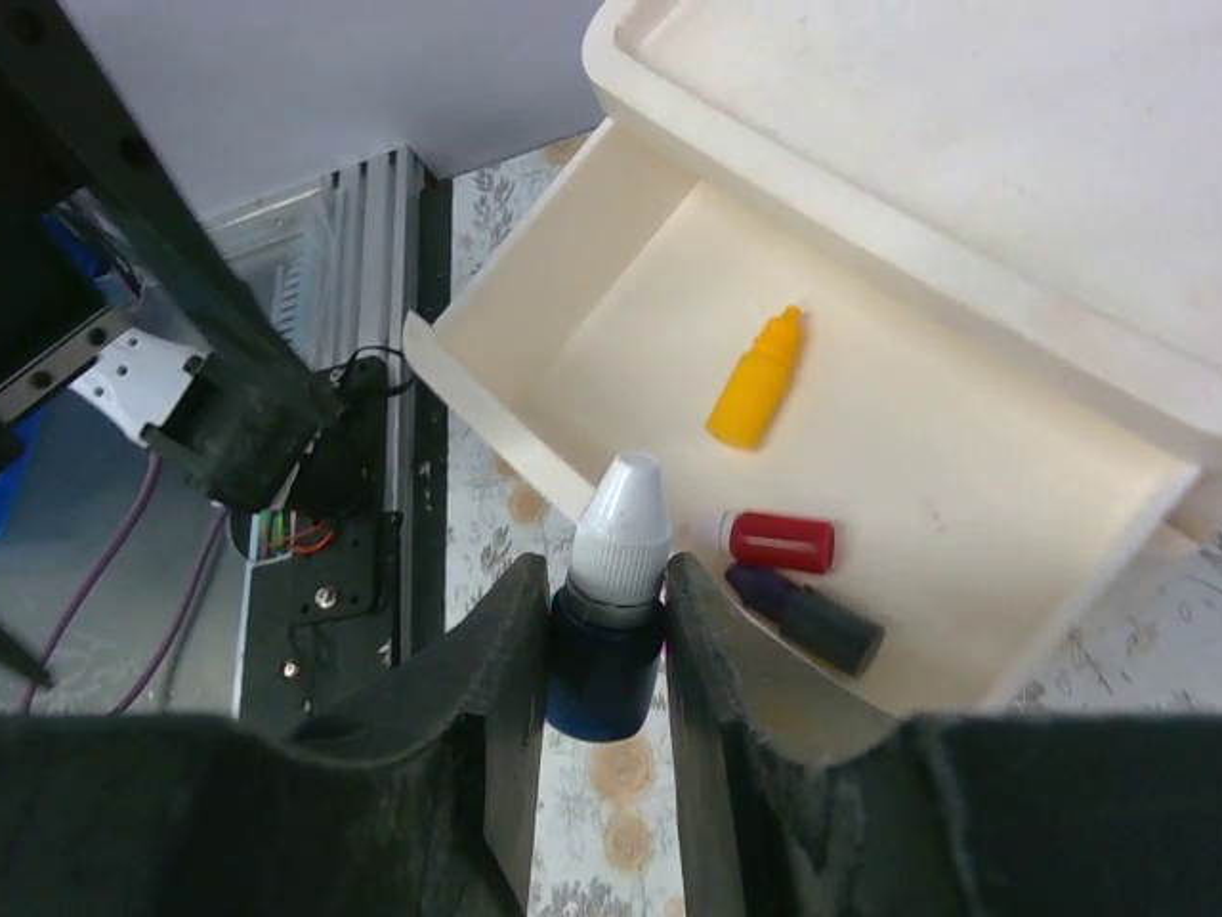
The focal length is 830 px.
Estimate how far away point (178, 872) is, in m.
0.031
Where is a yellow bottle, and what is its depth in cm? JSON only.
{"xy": [758, 381], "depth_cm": 32.2}
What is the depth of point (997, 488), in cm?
29.2
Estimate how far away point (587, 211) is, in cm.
34.7
